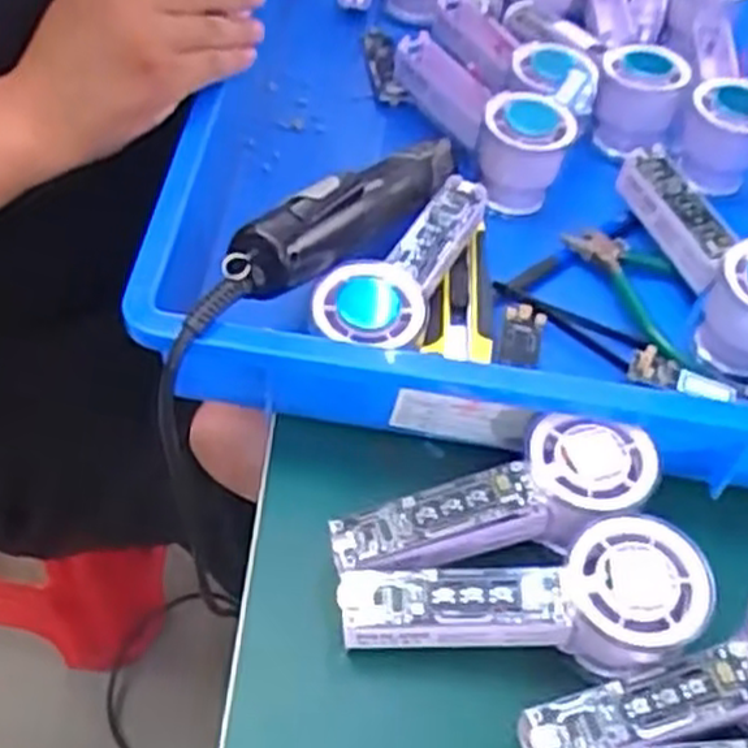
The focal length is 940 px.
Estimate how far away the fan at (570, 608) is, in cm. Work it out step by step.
Edge pixels: (345, 648), (713, 573)
Actual span across the view ≈ 15.8 cm
Apparent span = √((713 - 345)² + (648 - 573)²) = 376 px
Distance = focal length × actual span / apparent span = 940 × 15.8 / 376 = 39.5 cm
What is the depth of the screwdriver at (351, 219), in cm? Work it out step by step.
Edge pixels: (224, 276), (451, 145)
Actual span across the view ≈ 13.8 cm
Apparent span = √((451 - 224)² + (276 - 145)²) = 262 px
Distance = focal length × actual span / apparent span = 940 × 13.8 / 262 = 49.5 cm
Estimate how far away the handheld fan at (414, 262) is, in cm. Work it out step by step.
Edge pixels: (315, 328), (486, 190)
Actual span across the view ≈ 11.5 cm
Apparent span = √((486 - 315)² + (328 - 190)²) = 220 px
Distance = focal length × actual span / apparent span = 940 × 11.5 / 220 = 49.1 cm
